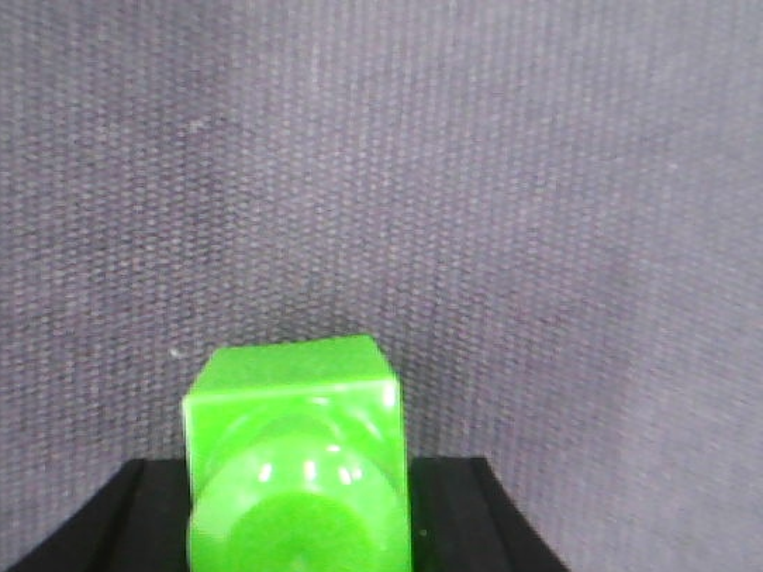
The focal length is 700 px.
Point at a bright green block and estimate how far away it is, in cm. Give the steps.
Pixel: (299, 538)
Edge pixels: (194, 513), (407, 502)
Size in the image = √((407 − 194)² + (513 − 502)²) = 213 px
Physical size ≈ 2.7 cm
Distance = focal length × physical size / size in the image = 700 × 2.7 / 213 = 8.9 cm
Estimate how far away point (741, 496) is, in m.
0.140
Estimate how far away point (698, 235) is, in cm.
13.3
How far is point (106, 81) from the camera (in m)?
0.128
